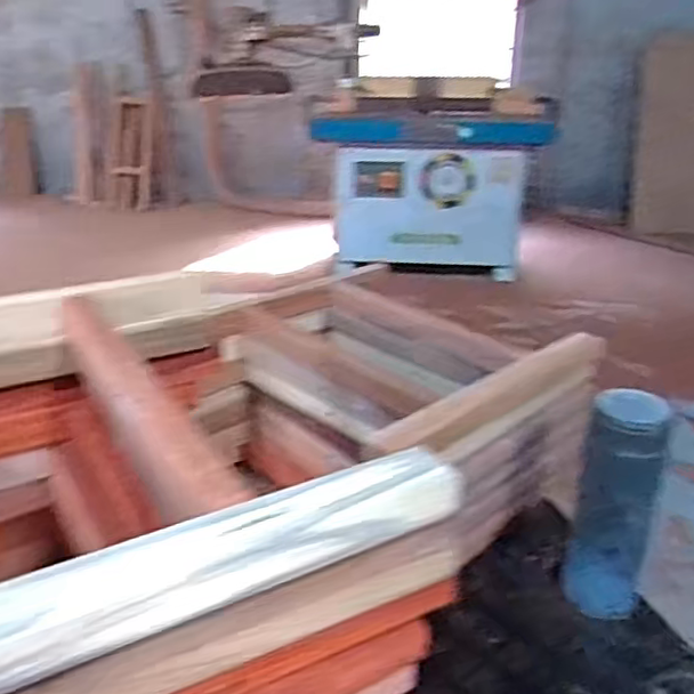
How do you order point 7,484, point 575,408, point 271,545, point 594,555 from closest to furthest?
point 271,545
point 7,484
point 594,555
point 575,408

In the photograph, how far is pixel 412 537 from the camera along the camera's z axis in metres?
0.323

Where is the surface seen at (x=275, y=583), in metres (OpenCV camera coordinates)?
(-0.028, 0.094, 0.288)

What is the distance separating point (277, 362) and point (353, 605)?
1.546 feet

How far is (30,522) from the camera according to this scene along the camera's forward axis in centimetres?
56.2

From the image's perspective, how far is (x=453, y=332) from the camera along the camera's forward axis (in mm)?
773

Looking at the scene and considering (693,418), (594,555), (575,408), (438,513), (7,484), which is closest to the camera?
(438,513)

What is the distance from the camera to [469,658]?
617 millimetres

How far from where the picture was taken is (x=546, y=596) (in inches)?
27.63

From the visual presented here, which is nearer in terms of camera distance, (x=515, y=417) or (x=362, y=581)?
(x=362, y=581)

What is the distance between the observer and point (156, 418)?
365 millimetres

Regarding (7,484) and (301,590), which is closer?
(301,590)

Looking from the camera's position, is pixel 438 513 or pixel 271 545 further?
pixel 438 513

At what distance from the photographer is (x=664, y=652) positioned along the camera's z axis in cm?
63.5

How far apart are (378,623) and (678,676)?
406 millimetres

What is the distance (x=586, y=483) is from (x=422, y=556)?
36.1cm

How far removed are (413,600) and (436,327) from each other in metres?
0.468

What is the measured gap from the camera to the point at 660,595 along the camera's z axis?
1544 mm

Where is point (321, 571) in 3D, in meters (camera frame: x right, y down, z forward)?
(-0.011, 0.093, 0.301)

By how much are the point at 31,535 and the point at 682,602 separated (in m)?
1.400

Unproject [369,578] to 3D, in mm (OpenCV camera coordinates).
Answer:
(10, 101, 317)

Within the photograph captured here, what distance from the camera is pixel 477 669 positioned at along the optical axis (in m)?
0.612

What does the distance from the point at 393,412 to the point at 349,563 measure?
36.6 centimetres
